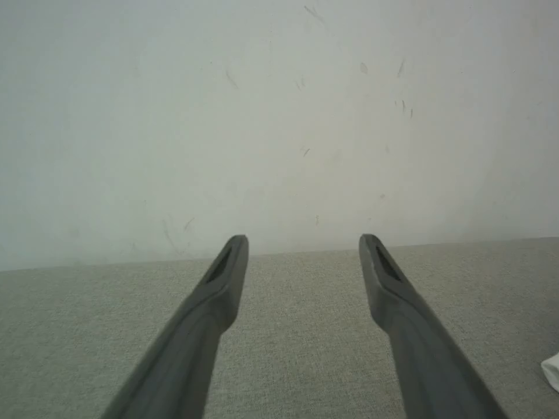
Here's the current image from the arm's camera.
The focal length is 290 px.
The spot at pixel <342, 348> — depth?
23.3 centimetres.
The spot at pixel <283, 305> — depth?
28.7 centimetres.
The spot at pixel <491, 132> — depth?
47.9 centimetres.
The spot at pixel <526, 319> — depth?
24.5 centimetres.
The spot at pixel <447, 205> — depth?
53.9 centimetres.
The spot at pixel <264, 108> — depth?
43.8 centimetres.
